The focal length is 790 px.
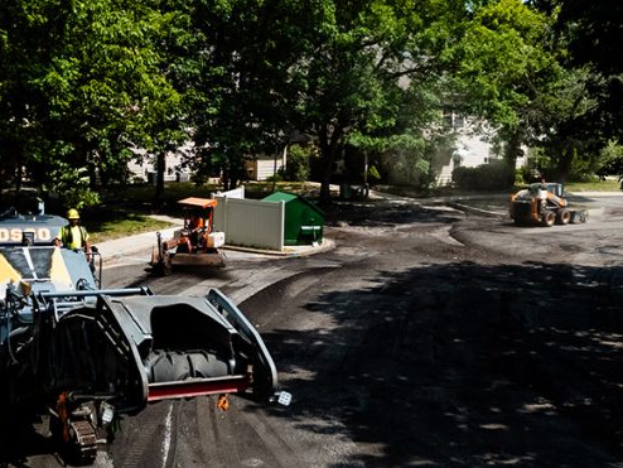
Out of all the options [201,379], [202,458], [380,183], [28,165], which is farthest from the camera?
[380,183]

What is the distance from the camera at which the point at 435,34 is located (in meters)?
36.6

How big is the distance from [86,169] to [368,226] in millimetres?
13410

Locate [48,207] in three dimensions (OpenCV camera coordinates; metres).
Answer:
(-8.96, -0.90, 26.22)

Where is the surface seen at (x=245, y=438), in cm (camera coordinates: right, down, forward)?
(-102, 308, 1195)

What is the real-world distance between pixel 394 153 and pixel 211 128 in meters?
19.5

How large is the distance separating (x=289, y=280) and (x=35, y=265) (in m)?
12.9

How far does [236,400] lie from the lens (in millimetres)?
13256

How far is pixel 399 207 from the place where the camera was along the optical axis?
143 ft

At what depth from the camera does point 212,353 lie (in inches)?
317

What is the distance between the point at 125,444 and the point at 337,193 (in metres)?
36.4

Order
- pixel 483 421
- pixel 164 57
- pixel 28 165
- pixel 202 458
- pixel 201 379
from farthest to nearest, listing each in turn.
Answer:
pixel 164 57 > pixel 28 165 > pixel 483 421 > pixel 202 458 > pixel 201 379

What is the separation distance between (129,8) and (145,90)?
3700mm

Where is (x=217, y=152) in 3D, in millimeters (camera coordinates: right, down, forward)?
(-4220, -3650, 34924)

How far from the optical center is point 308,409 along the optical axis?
13.3 meters

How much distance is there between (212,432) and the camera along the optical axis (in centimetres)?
1208

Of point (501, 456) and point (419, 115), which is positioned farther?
point (419, 115)

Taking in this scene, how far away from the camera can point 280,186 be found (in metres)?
49.6

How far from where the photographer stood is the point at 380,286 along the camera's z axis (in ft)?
76.8

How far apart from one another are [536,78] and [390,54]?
15160 millimetres

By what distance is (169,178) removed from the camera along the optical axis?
50.6m

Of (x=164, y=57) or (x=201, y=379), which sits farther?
(x=164, y=57)

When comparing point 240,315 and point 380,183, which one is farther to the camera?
point 380,183
